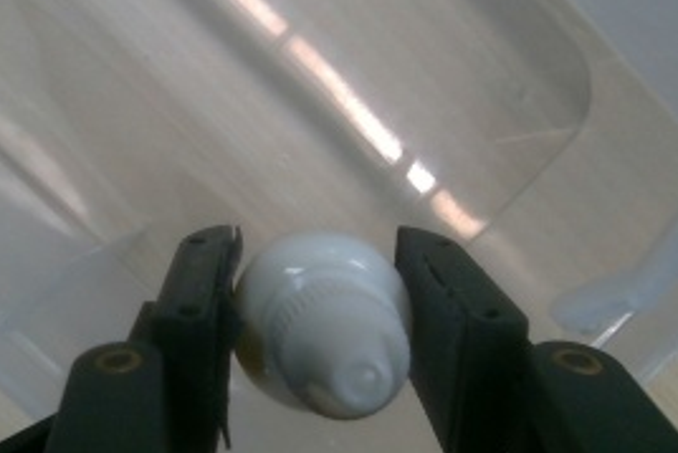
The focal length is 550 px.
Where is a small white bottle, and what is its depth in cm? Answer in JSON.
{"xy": [322, 320], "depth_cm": 7.6}
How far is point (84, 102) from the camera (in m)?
0.199
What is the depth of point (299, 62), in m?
0.199
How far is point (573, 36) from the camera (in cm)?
20.0
